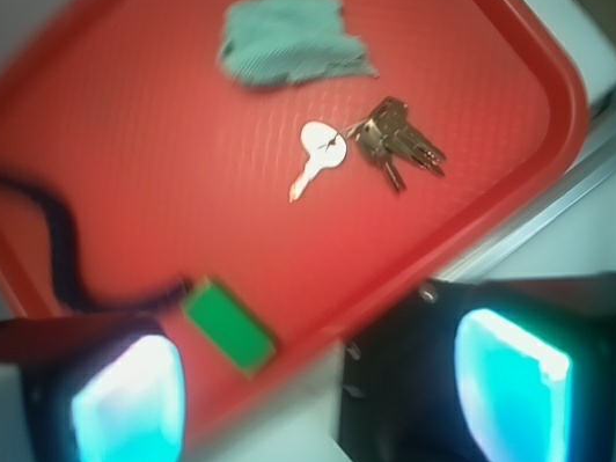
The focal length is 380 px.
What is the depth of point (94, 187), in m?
0.279
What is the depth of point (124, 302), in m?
0.275
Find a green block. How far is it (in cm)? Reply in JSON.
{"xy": [229, 322], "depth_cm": 26.0}
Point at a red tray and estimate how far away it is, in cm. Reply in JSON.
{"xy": [110, 140], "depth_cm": 27.9}
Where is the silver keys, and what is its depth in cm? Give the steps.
Position in the image: (372, 148)
Opposite edges: (379, 165), (419, 132)
Apparent size = sqrt((419 - 379)^2 + (165 - 132)^2) = 52 px
Actual size: about 3.5 cm
Depth = focal length * actual size / apparent size = 380 * 3.5 / 52 = 25.6 cm
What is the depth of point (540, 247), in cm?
25.2
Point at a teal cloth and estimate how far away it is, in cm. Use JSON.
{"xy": [287, 37], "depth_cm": 26.1}
